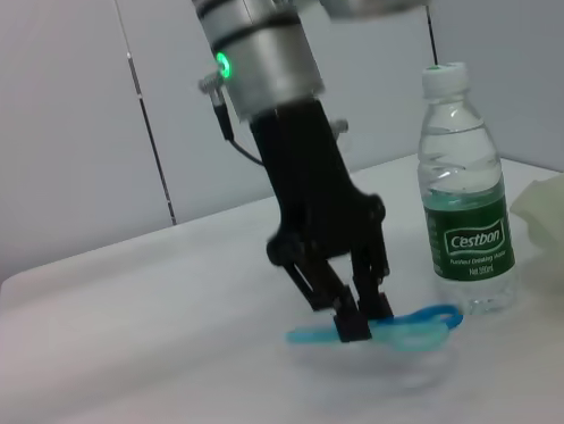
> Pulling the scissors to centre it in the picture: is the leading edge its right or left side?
Left
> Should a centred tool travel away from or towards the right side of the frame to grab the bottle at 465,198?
Towards
